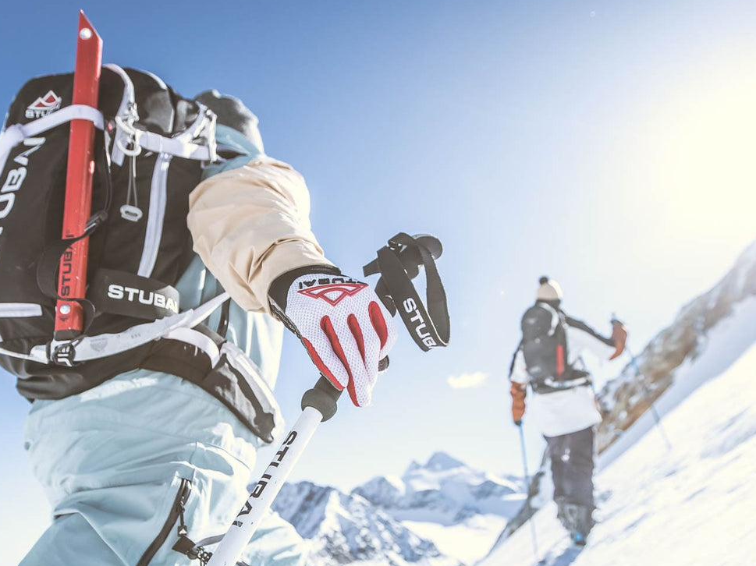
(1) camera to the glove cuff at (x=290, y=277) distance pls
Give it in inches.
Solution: approximately 32.1 inches
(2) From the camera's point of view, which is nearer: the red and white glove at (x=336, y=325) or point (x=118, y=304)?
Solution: the red and white glove at (x=336, y=325)
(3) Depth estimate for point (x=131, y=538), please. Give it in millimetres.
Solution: approximately 846 millimetres
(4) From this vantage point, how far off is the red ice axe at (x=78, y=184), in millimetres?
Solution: approximately 942 millimetres
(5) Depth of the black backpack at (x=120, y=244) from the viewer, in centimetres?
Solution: approximately 96.9 centimetres
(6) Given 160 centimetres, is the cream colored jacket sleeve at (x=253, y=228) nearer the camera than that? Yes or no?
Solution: yes
